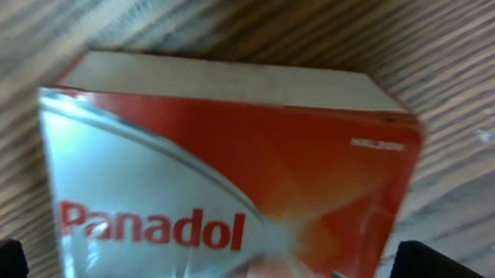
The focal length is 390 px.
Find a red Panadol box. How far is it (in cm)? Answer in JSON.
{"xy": [232, 165], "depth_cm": 7.6}
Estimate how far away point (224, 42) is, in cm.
9.7
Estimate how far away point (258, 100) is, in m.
0.07
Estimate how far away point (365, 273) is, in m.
0.08
